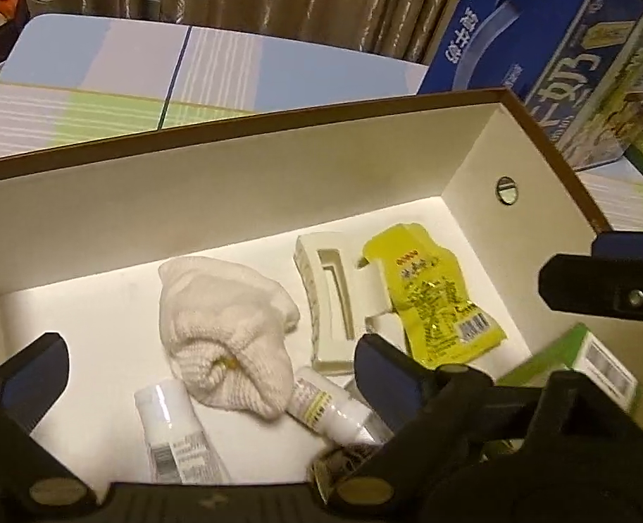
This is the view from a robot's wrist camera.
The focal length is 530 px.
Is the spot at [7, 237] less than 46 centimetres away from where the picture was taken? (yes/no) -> yes
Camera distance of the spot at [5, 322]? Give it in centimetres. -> Around 26.7 centimetres.
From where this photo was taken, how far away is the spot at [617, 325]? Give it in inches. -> 11.5 inches from the camera.
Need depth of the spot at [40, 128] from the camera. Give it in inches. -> It's about 13.7 inches away.
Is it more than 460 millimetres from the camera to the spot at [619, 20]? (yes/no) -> no
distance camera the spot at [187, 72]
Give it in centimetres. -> It's 42.4 centimetres away.
